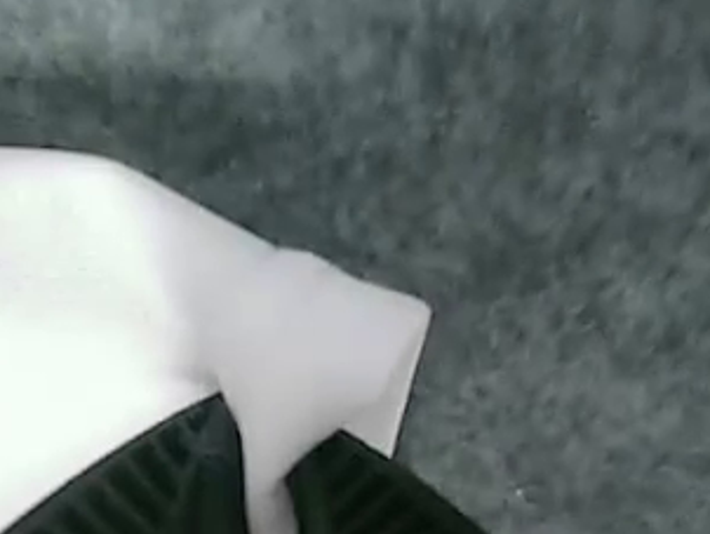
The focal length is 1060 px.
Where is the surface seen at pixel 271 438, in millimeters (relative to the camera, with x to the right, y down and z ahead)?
(-10, 20, 126)

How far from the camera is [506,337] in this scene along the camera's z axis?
0.496 ft

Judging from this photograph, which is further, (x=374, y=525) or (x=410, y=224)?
(x=410, y=224)

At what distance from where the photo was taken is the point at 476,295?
0.489 feet

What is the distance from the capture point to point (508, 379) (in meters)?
0.153

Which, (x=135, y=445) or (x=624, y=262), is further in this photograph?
(x=624, y=262)

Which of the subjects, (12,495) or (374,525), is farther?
(12,495)

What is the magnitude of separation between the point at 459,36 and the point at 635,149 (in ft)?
0.096

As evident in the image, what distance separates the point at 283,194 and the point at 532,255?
3.6 centimetres

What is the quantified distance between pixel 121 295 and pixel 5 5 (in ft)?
0.131

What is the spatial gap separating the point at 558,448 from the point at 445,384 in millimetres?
20

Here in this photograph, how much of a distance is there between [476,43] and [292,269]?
3.8cm

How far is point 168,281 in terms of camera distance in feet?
0.428

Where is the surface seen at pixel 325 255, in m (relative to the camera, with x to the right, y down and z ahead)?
(-0.004, -0.002, 0.145)

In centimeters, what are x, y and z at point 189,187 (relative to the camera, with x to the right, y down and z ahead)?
(-2.2, -1.1, 14.1)

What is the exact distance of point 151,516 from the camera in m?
0.107

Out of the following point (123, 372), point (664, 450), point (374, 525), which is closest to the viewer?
point (374, 525)

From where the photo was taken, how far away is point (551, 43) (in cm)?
14.0

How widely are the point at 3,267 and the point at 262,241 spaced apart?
0.032 metres

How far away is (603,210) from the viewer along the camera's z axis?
0.147 metres

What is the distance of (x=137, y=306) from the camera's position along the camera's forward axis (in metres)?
0.131

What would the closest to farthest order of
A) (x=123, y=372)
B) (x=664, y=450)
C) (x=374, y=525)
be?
(x=374, y=525) → (x=123, y=372) → (x=664, y=450)

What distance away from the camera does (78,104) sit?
0.138 meters
